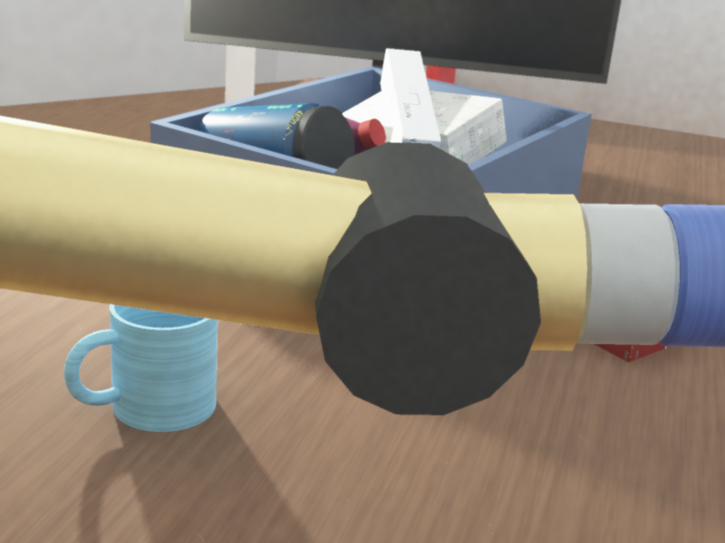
[INFO] point-to-point distance the monitor near x=425, y=29–the box near x=409, y=99: 31.5 cm
[INFO] the monitor near x=425, y=29 depth value: 135.1 cm
[INFO] the mug near x=152, y=368 distance from the surface at x=205, y=147: 32.3 cm
[INFO] distance between the surface at x=542, y=185 and the surface at x=327, y=136: 26.1 cm
[INFO] the box near x=409, y=99 camera depth: 107.2 cm
[INFO] the surface at x=690, y=426 camera distance: 75.7 cm
